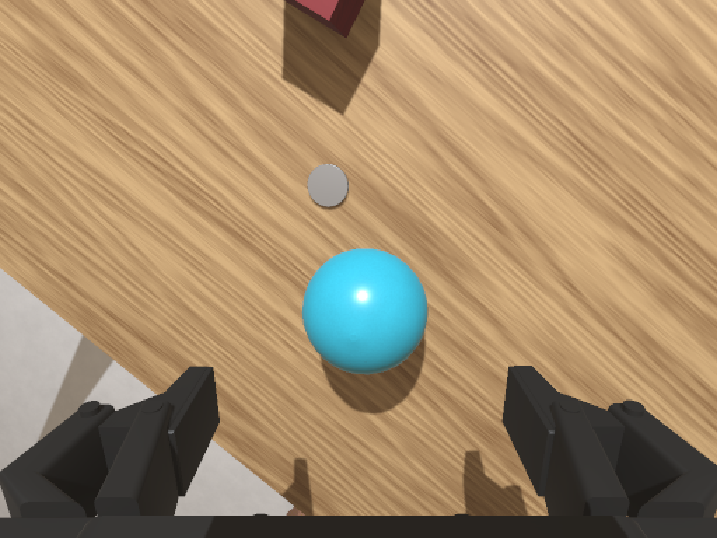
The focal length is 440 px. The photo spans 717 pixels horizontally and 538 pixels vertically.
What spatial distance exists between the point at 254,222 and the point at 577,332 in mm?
171

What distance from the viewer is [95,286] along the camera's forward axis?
255mm

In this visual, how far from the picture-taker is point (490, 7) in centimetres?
18.0

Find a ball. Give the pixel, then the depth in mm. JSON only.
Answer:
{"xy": [364, 311], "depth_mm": 170}

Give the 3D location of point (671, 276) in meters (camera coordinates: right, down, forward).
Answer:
(0.143, 0.004, 0.198)

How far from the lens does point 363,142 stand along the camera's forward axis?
0.20 meters

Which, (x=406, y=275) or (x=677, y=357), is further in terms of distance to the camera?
(x=677, y=357)

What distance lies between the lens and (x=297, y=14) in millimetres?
193

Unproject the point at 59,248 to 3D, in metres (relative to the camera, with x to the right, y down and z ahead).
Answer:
(-0.173, -0.012, 0.252)

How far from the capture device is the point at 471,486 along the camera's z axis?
25.1 cm

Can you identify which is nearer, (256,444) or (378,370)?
(378,370)

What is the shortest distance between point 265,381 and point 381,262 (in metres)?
0.12

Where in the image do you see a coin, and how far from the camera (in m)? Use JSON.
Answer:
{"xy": [328, 185], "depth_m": 0.211}

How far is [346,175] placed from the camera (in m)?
0.21

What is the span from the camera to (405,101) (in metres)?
0.20

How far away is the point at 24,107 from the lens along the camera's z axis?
23.0 cm

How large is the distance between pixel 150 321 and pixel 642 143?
26.6cm

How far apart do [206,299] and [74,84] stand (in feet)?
0.42

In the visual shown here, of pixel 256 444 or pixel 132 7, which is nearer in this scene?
pixel 132 7
